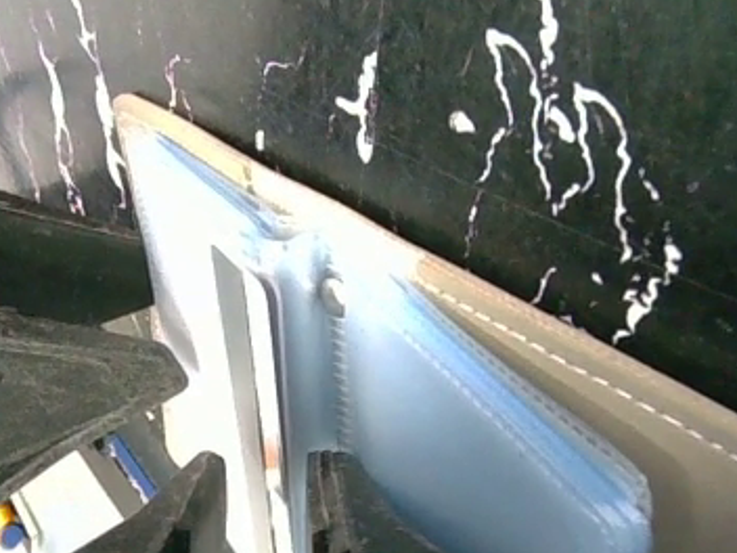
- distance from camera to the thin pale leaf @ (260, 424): 15 cm
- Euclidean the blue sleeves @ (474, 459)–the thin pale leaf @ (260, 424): 5 cm
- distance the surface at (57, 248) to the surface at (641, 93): 13 cm
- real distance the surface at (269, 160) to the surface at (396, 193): 3 cm
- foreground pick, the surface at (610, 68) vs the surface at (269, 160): the surface at (610, 68)
